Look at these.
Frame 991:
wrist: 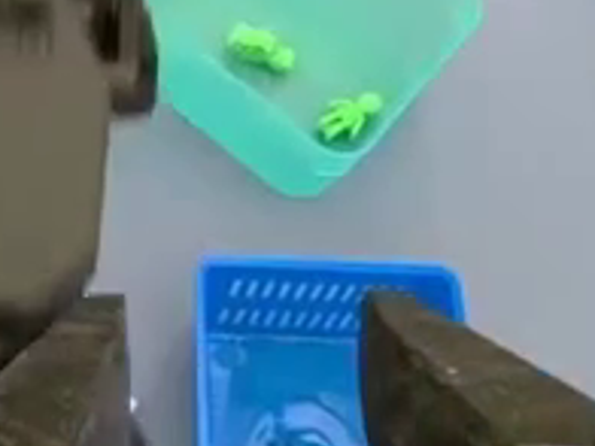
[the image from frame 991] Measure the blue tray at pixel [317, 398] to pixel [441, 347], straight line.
36.3 cm
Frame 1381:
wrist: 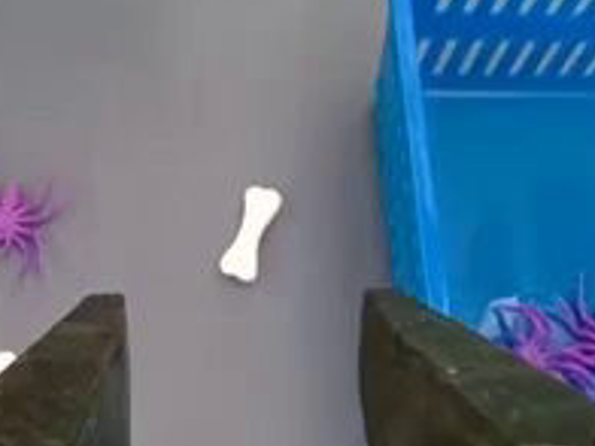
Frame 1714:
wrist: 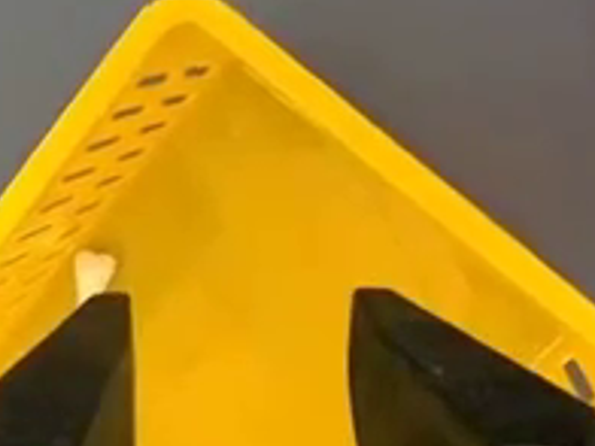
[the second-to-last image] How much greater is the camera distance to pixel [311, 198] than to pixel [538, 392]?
18.0 cm
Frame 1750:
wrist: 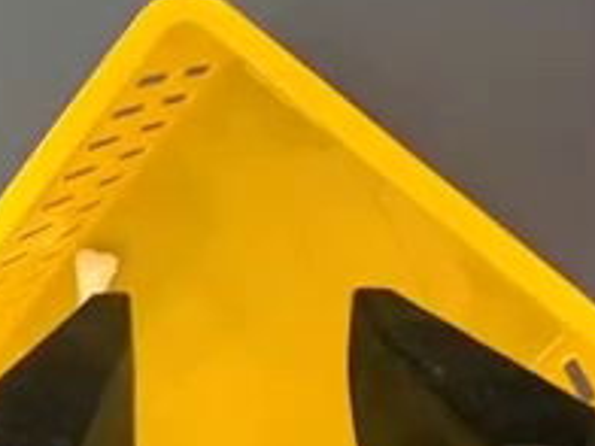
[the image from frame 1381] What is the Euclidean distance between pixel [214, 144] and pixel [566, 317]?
10.0 cm
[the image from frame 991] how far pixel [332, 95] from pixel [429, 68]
5.1 cm
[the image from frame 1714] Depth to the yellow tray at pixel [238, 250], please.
21.0 cm
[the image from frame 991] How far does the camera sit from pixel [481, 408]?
8.1 cm
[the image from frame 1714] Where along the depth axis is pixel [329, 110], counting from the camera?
14.3 cm
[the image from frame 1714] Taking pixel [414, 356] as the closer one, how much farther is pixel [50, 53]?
11.2 cm
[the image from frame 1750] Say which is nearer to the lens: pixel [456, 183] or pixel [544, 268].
Pixel [544, 268]
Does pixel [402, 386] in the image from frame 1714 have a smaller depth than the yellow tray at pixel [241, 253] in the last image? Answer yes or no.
Yes
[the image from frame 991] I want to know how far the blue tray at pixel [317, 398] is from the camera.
44.9 cm
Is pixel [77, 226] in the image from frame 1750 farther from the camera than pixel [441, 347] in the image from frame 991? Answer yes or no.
Yes
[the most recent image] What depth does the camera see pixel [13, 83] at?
20.5 cm
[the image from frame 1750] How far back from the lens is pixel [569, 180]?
20.0 cm
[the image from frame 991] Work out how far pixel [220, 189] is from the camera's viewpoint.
48.1 cm
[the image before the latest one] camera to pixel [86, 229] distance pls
20.3 cm
